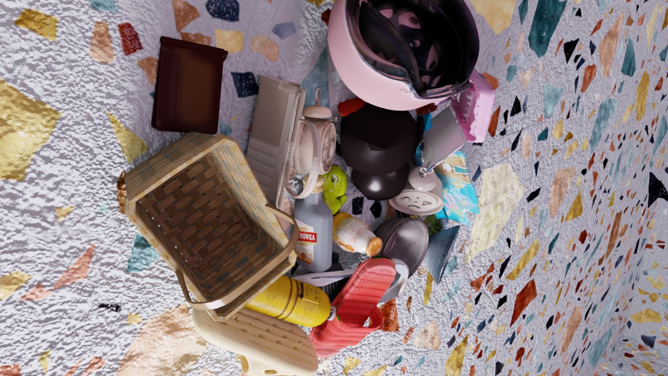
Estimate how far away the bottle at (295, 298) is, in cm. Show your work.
Edges: (245, 306), (335, 313)
Real size across the view: about 15.0 cm
Apparent size = sqrt((335 - 245)^2 + (313 - 306)^2) = 90 px
Focal length: about 480 px
Depth = focal length * real size / apparent size = 480 * 15.0 / 90 = 80.0 cm
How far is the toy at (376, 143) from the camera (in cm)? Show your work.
Edges: (375, 106), (375, 200)
Real size across the view: about 16.3 cm
Apparent size = 200 - 106 = 94 px
Depth = focal length * real size / apparent size = 480 * 16.3 / 94 = 83.2 cm
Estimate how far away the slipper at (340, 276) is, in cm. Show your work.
Edges: (296, 279), (404, 262)
Real size across the view: about 20.5 cm
Apparent size = sqrt((404 - 296)^2 + (279 - 262)^2) = 109 px
Depth = focal length * real size / apparent size = 480 * 20.5 / 109 = 90.3 cm
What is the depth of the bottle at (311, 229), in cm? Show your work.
Edges: (318, 176), (318, 272)
Real size across the view: about 16.3 cm
Apparent size = 272 - 176 = 96 px
Depth = focal length * real size / apparent size = 480 * 16.3 / 96 = 81.5 cm
